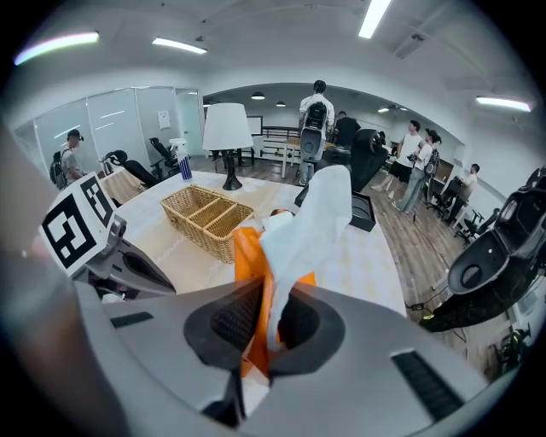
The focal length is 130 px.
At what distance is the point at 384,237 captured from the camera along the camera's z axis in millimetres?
368

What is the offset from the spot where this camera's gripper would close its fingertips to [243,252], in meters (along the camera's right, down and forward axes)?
(-0.022, -0.017, 0.018)

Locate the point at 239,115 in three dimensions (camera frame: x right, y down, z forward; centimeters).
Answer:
(-12.3, -37.7, 40.2)

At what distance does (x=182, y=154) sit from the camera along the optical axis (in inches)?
22.68

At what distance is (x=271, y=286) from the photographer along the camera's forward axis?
0.316 ft

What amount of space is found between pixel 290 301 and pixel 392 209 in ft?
9.678

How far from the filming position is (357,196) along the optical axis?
1.752ft

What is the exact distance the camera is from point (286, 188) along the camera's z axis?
62.0 centimetres

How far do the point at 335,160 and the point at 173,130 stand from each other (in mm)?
4357

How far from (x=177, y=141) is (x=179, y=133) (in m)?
3.811

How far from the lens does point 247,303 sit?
8.2 cm

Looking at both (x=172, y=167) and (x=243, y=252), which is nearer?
(x=243, y=252)

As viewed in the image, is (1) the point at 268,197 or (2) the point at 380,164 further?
(2) the point at 380,164

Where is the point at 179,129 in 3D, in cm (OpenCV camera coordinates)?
(-268.9, -253.1, 283.2)

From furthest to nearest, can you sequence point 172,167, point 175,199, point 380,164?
1. point 172,167
2. point 380,164
3. point 175,199

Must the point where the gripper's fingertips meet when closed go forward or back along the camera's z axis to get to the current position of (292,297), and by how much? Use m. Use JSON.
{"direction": "back", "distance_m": 0.023}

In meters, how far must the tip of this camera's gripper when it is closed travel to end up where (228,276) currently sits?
0.199

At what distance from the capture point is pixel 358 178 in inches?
32.75

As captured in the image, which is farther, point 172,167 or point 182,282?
point 172,167

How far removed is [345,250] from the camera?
0.330 m

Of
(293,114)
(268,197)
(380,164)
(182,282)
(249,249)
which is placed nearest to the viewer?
(249,249)

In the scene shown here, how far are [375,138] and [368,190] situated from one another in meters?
2.318

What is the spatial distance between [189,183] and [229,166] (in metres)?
0.282

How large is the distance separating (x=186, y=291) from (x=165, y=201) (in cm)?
29.5

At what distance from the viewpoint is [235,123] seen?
1.336 feet

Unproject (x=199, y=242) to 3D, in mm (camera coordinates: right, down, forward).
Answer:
(-192, 70, 310)

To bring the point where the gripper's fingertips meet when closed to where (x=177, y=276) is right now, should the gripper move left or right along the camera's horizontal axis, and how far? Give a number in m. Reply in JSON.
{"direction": "left", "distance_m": 0.214}
